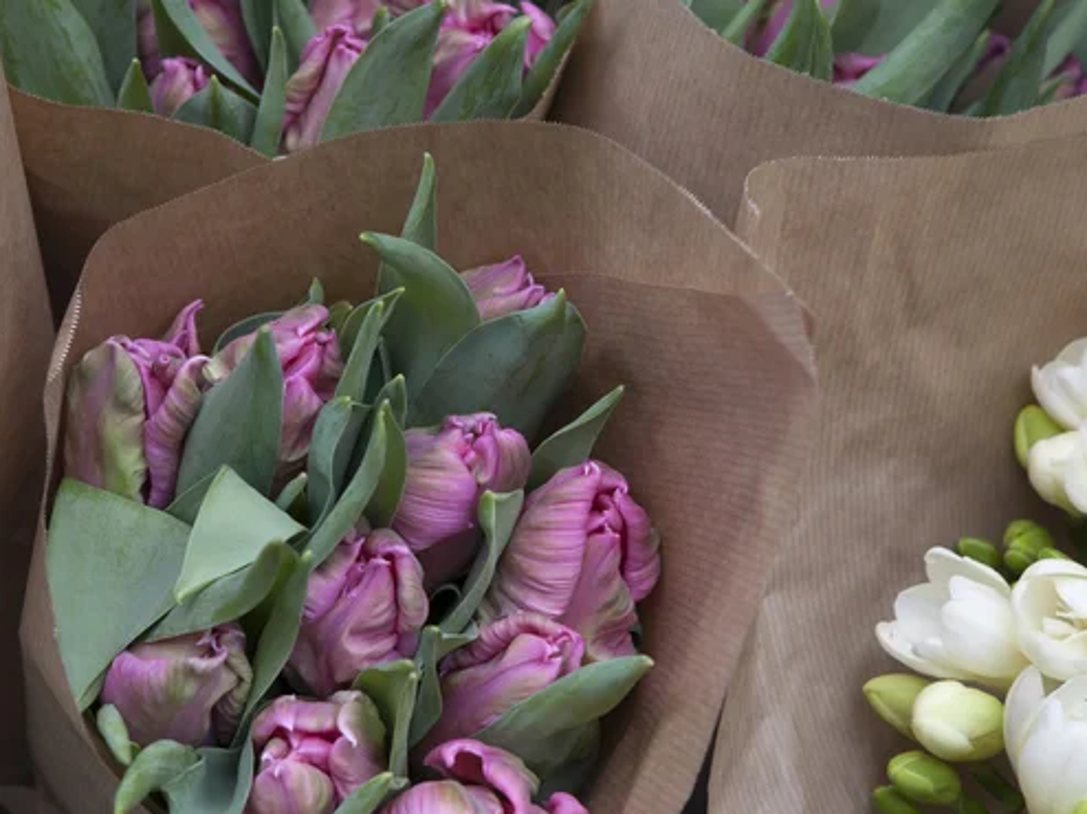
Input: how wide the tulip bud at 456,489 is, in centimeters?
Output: Around 3.4 cm
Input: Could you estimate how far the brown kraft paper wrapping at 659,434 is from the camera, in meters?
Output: Around 0.878 m
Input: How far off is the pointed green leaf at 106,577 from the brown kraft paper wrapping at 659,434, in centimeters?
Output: Around 17.7 cm
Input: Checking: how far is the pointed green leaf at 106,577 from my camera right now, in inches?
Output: Around 31.8 in
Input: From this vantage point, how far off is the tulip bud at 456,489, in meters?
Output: Around 0.825 m
